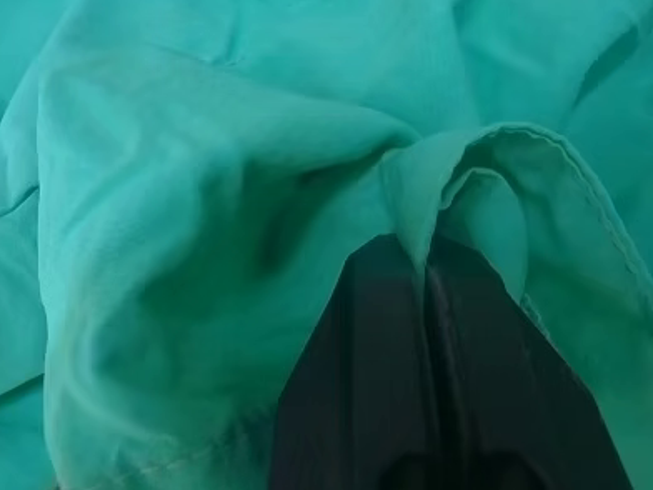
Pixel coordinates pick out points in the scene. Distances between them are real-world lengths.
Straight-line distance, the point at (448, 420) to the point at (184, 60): 7.0 cm.
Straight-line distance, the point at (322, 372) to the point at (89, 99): 5.4 cm.
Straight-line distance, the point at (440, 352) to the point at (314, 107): 4.3 cm.
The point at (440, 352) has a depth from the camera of 6.9 cm.
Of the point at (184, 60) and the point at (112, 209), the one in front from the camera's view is the point at (112, 209).
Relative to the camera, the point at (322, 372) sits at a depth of 6.9 cm.
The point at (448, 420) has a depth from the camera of 6.5 cm.
